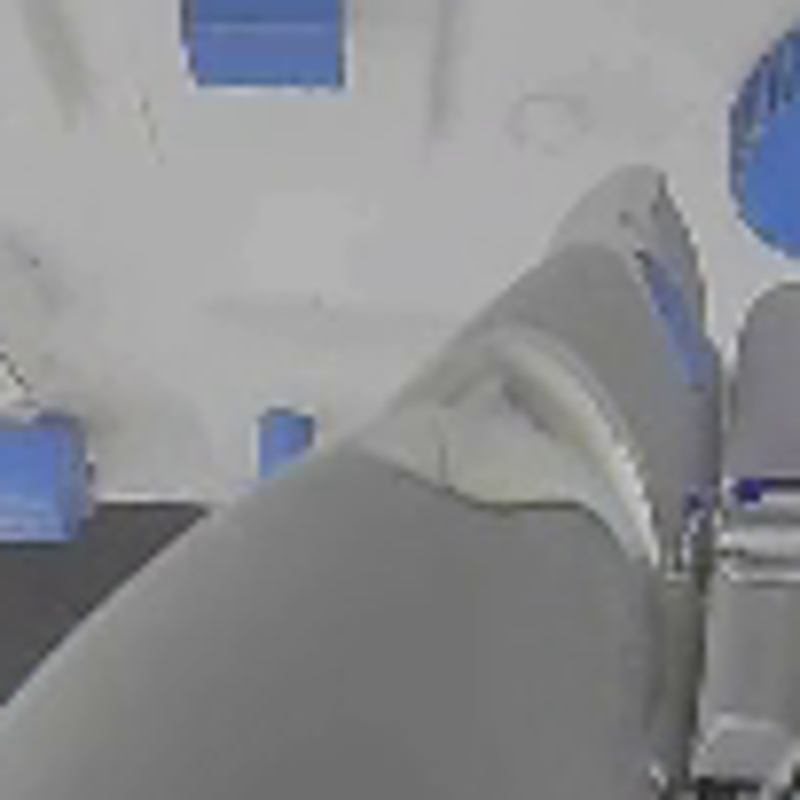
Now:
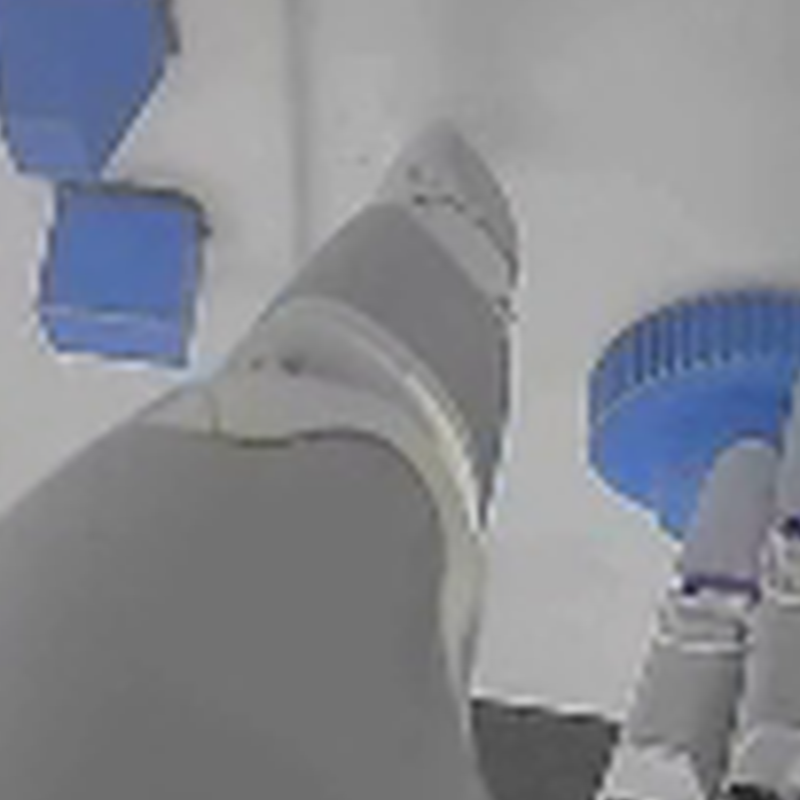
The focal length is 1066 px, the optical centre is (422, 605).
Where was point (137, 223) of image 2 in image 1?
out of view
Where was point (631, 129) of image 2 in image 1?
out of view
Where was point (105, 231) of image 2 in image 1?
out of view
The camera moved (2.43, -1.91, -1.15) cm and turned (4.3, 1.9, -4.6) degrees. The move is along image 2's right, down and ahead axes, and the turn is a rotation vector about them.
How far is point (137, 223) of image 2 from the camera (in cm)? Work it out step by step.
Same point in image 1: out of view, so can't triangulate
Depth ≈ 14.6 cm
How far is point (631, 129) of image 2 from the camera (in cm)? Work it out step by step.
Same point in image 1: out of view, so can't triangulate
Depth ≈ 13.5 cm
